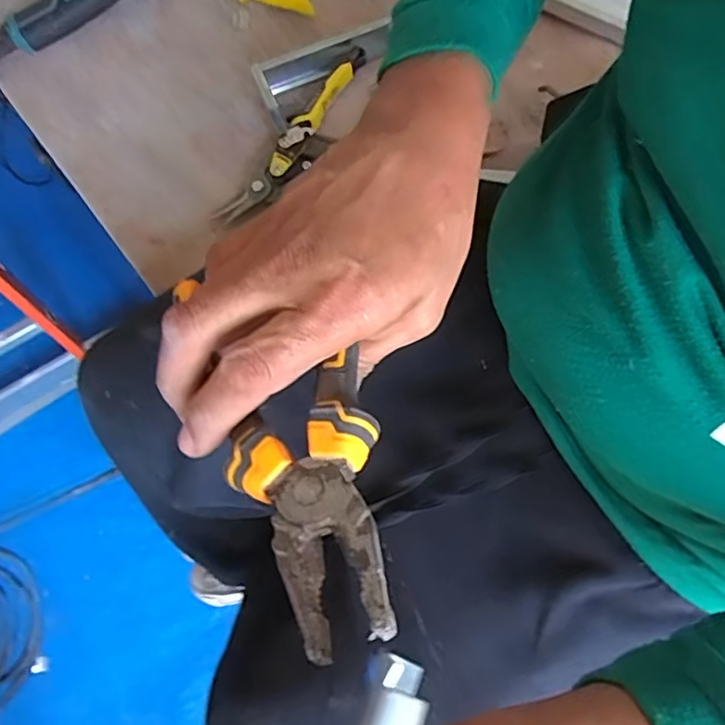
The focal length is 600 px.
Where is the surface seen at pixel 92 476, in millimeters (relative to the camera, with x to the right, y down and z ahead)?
(-538, 223, 1201)

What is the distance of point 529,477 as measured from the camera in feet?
1.304

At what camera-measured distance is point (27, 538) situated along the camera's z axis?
1185mm

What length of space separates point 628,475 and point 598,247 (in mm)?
131

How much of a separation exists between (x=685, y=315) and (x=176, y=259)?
0.479m

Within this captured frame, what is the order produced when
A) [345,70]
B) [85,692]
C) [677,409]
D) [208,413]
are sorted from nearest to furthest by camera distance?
[208,413] → [677,409] → [345,70] → [85,692]

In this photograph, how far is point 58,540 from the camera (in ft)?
3.882

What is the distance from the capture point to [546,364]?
34.1 centimetres

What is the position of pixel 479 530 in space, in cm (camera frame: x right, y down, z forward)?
(7.9, 11.2, 41.5)

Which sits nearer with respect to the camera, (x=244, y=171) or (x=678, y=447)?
(x=678, y=447)

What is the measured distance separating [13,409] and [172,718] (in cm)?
66.2

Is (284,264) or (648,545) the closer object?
(284,264)

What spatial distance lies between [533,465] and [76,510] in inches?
42.06

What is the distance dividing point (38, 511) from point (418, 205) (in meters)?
1.215

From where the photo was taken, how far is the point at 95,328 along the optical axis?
125.0 centimetres

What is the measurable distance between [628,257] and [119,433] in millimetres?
426

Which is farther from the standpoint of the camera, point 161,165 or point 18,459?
point 18,459

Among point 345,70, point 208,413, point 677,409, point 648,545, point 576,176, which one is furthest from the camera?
point 345,70

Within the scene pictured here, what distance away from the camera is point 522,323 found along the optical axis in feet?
1.147

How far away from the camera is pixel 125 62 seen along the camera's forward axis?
0.633 meters

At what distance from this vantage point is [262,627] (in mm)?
482

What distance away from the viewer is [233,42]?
652 millimetres

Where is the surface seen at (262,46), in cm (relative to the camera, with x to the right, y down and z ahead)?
(-11.4, -35.9, 65.5)
